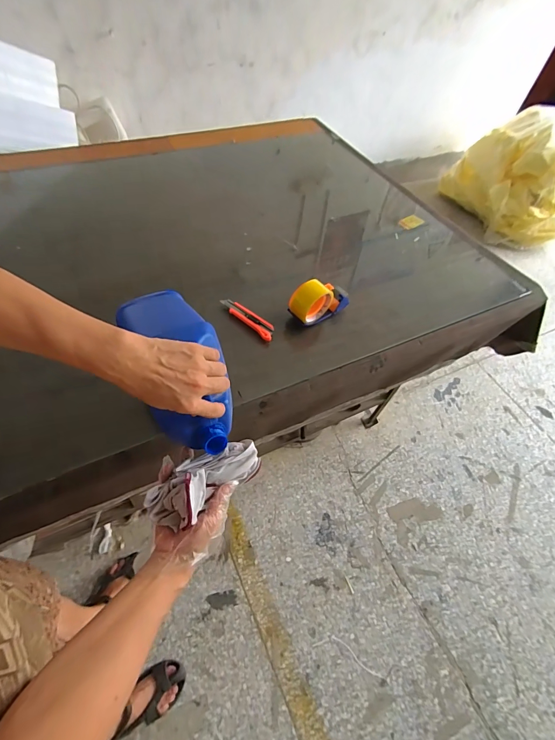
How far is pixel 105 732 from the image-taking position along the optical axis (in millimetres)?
311

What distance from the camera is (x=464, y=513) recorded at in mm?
1461

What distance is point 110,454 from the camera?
1.955 ft

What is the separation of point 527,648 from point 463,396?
1001 mm

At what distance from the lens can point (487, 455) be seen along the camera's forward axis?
164.5cm

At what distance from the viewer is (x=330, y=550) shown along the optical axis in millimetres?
1311

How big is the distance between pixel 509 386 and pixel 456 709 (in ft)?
4.622

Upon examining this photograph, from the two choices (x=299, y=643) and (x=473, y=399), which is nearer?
(x=299, y=643)

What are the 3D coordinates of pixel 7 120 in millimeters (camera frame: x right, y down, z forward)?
(-867, -800, 1101)

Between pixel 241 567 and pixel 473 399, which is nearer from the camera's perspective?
pixel 241 567

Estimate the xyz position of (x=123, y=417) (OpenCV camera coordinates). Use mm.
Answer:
(-284, 88, 647)

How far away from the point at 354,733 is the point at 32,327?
1359 mm

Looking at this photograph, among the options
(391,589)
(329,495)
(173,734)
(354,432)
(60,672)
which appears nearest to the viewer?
(60,672)

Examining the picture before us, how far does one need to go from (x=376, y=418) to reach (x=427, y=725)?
0.996 metres

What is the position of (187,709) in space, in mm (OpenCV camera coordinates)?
(-255, 958, 1011)

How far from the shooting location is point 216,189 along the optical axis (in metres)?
1.642

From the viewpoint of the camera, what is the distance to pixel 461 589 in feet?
4.233

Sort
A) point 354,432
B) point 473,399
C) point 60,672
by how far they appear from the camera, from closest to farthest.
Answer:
1. point 60,672
2. point 354,432
3. point 473,399

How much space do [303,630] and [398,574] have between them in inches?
15.19

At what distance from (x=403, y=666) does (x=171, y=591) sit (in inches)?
43.07

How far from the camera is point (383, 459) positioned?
1.555m

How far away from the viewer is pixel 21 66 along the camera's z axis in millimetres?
1092

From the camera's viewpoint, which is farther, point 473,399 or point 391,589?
point 473,399
